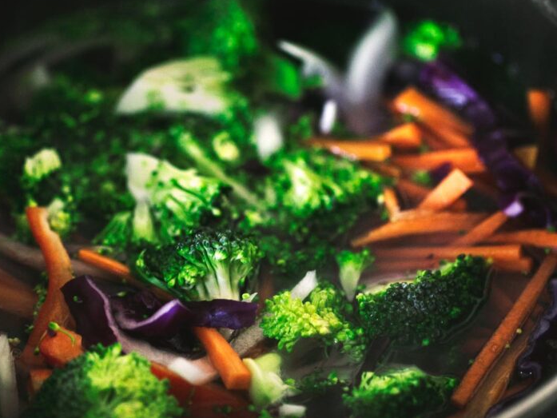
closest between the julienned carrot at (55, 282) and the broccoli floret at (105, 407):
the broccoli floret
